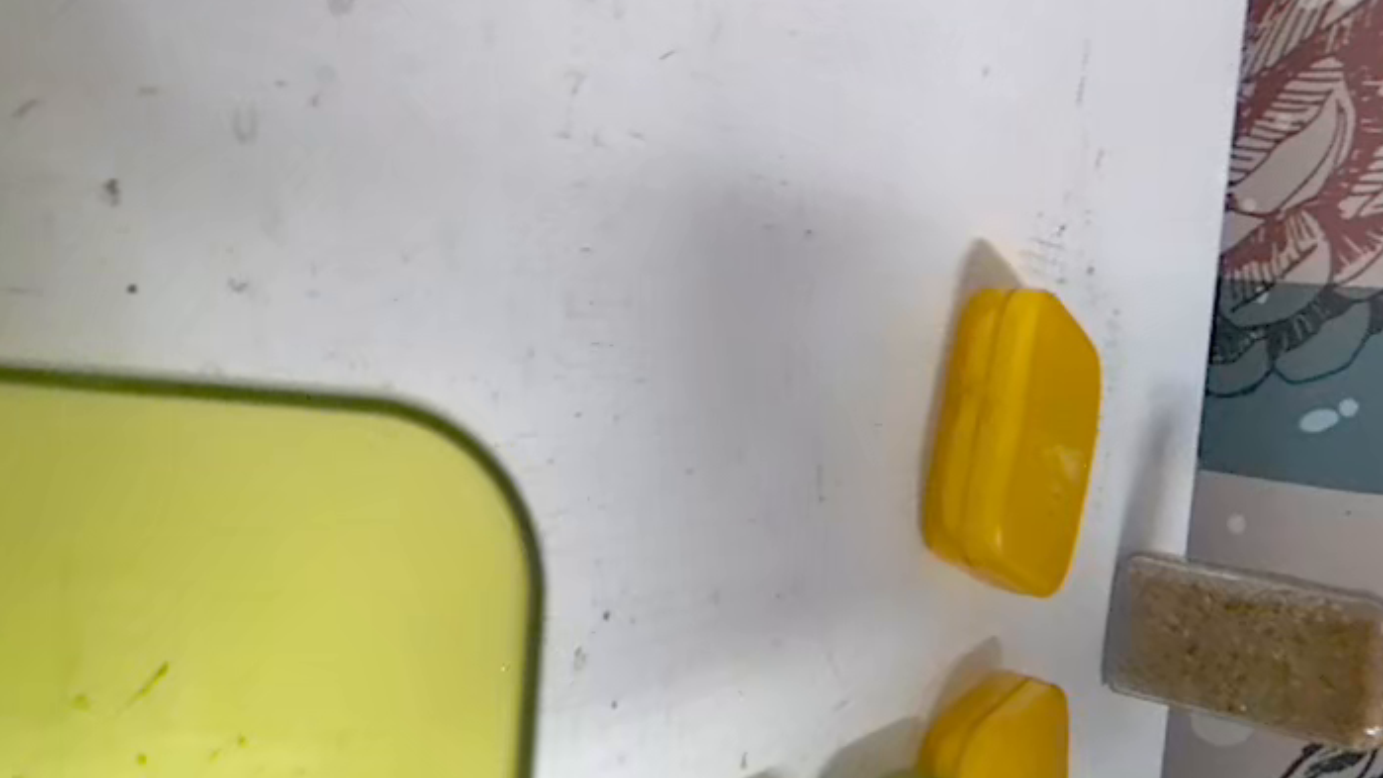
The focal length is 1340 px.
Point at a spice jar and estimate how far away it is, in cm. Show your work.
Position in the image: (1338, 668)
Edge pixels: (1284, 733), (1314, 584)
Size in pixels = √((1314 − 1284)² + (733 − 584)²) = 152 px
Real size ≈ 5.0 cm
Depth = focal length × real size / size in pixels = 1340 × 5.0 / 152 = 44.1 cm
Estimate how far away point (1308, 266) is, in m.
0.61
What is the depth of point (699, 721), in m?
0.26
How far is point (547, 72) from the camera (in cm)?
20.6
